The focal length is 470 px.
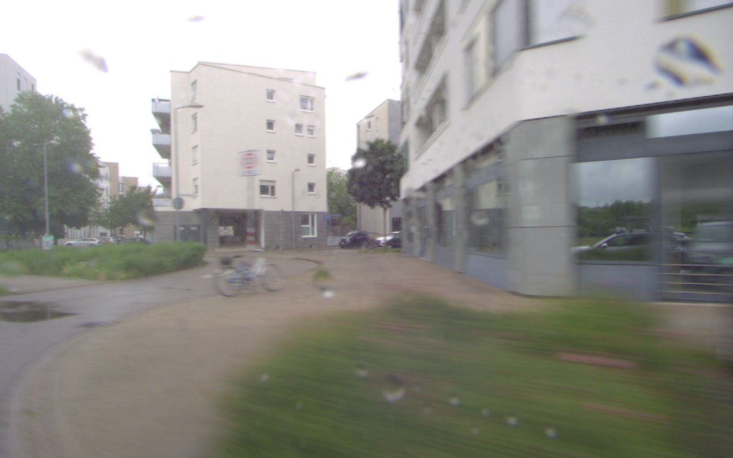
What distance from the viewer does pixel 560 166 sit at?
881cm

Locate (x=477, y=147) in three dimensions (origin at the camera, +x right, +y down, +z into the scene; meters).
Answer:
(2.88, -2.02, 12.27)

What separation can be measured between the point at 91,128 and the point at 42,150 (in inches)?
225

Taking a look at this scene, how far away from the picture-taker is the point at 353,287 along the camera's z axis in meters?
11.7

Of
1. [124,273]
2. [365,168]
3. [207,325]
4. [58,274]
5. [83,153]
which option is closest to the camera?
[207,325]

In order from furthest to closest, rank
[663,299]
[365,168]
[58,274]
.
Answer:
[365,168] → [58,274] → [663,299]

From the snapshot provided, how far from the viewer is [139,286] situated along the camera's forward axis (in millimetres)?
13919

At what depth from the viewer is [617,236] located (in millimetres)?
8505

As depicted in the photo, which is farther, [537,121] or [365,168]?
[365,168]

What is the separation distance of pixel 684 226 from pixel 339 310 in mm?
6059

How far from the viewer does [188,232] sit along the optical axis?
4306 centimetres

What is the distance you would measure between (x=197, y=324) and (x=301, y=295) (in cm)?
317

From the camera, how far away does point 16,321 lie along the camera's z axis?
27.9 feet

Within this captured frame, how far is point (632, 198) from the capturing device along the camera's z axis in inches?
331

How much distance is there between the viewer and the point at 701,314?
714 cm

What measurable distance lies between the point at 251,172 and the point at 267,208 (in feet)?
110

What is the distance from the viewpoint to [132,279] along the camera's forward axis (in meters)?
16.1

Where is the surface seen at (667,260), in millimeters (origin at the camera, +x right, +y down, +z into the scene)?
(5183, 526, 8101)

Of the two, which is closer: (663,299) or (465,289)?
(663,299)

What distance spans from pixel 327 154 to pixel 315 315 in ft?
136

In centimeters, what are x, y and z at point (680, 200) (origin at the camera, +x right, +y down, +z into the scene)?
(534, -46, 802)

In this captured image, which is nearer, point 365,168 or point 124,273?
point 124,273

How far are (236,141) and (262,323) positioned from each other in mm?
37602
